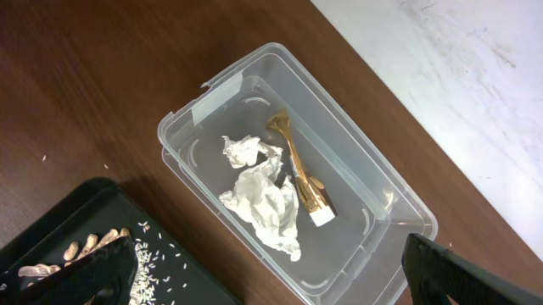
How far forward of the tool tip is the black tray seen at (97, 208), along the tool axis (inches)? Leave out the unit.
7.8
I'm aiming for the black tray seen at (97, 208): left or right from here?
left
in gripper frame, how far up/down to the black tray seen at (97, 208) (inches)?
down: 5.4
